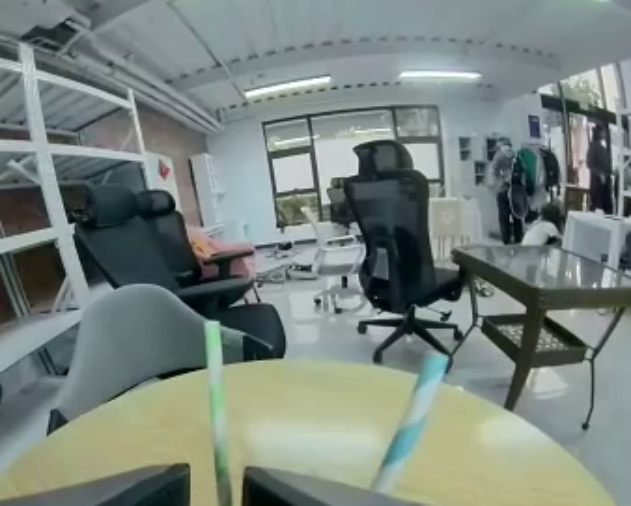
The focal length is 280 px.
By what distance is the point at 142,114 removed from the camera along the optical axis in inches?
110.21

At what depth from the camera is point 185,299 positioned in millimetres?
676

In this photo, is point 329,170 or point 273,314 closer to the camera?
point 273,314

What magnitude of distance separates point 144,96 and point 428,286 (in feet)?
10.27

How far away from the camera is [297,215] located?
5.04 meters

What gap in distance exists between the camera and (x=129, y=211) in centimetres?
95.7

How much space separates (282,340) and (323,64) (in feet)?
12.51

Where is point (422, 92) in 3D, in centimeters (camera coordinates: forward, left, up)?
(489.4, -194.2, 277.2)

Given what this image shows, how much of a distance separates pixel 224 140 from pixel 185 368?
15.639 ft

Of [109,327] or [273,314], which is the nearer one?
[109,327]

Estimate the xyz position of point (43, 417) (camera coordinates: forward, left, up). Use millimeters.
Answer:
(697, 1147, -681)

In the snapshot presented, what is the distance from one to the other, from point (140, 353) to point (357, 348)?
4.183 feet

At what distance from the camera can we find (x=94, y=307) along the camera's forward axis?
0.54m

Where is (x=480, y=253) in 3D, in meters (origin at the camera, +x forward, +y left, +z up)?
(1.198, -0.695, 0.022)

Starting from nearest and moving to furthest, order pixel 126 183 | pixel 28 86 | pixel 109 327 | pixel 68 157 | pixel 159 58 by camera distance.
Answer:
pixel 109 327 → pixel 28 86 → pixel 68 157 → pixel 126 183 → pixel 159 58

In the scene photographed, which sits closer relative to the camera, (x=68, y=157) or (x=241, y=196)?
(x=68, y=157)

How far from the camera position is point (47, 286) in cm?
122.0

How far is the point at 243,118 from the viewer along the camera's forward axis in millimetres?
4674

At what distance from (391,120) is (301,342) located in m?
4.57

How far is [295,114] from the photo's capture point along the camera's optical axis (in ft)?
15.73

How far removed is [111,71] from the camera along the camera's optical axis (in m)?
1.90

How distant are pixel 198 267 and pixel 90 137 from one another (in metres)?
1.54

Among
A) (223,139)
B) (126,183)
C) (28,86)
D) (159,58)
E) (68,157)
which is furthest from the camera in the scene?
(223,139)
